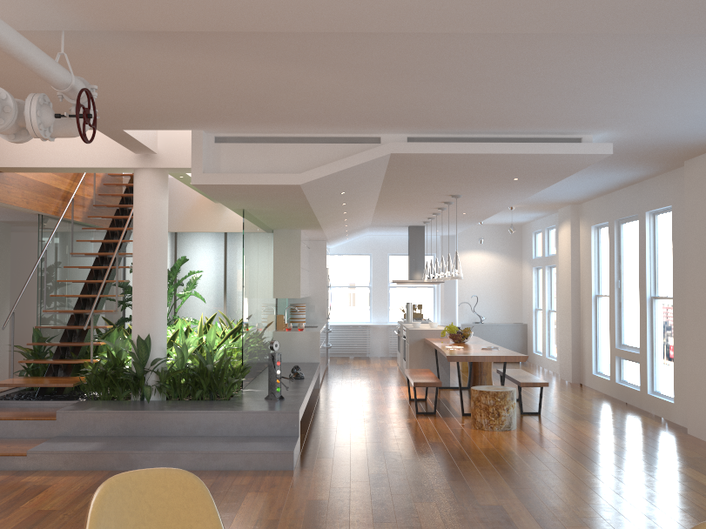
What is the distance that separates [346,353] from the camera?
16.1m

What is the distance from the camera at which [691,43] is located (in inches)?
157

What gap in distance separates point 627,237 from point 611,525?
587 cm

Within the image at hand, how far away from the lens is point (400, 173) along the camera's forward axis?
7353 mm

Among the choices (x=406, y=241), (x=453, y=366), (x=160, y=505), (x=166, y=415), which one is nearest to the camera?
(x=160, y=505)

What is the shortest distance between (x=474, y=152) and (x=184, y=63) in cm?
270

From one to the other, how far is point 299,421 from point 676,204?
4632mm

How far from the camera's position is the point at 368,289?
53.3 ft

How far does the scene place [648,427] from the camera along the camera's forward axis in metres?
7.94

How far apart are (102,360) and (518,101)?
16.9 feet

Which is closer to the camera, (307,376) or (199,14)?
(199,14)

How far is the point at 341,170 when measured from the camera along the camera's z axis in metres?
6.27

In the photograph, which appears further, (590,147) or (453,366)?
(453,366)

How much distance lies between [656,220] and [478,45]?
577 cm

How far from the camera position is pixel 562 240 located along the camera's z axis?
1215cm

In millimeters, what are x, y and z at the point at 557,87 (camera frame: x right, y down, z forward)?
(1295, -1121, 4872)

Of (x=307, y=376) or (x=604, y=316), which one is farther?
(x=604, y=316)

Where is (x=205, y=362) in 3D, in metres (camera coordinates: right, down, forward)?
(-1.41, 0.94, 7.40)

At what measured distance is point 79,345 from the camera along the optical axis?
8.05m

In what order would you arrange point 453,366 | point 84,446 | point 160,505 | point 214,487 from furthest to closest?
point 453,366 → point 84,446 → point 214,487 → point 160,505

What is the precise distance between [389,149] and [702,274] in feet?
11.0

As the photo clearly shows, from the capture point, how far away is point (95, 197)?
1017cm

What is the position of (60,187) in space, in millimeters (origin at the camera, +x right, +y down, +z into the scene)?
(-3469, -914, 9183)
